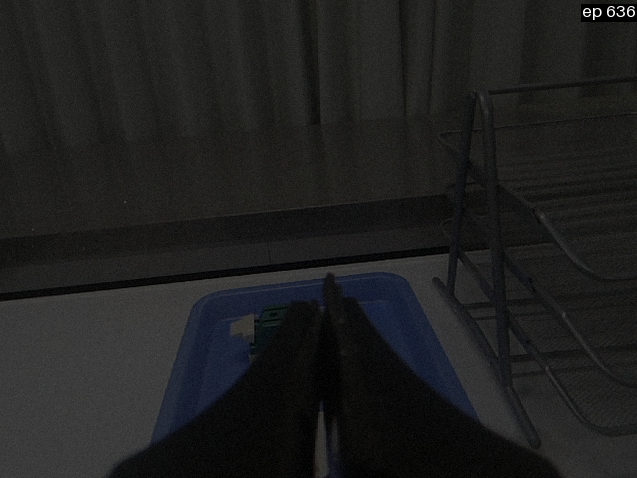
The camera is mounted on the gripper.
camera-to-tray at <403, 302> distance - 0.582 metres
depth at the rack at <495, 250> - 0.430 metres
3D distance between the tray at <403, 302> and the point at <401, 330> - 0.034 metres
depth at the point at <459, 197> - 0.533 metres
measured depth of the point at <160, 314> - 0.658 metres
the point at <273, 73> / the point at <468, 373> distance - 0.957 metres
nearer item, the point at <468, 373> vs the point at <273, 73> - the point at <468, 373>
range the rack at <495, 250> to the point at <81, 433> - 0.410 metres
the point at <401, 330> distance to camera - 0.566 metres
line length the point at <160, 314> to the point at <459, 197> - 0.400 metres
